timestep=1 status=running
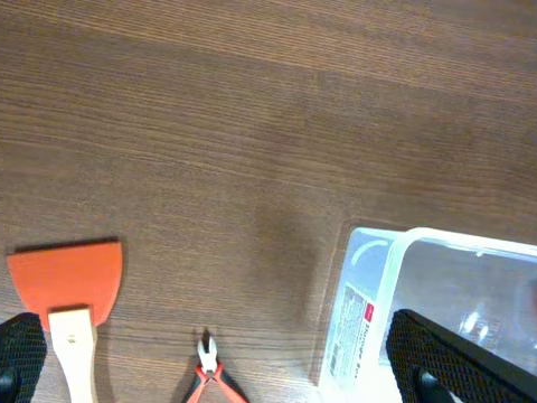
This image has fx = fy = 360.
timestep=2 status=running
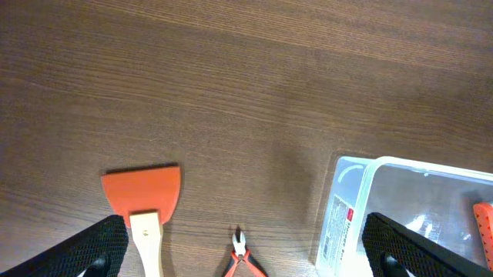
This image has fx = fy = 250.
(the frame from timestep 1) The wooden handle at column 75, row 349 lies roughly 264 mm from the fingertips.
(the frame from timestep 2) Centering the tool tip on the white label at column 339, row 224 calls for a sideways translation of 104 mm to the right.
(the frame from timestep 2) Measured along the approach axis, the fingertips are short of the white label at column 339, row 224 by 138 mm.
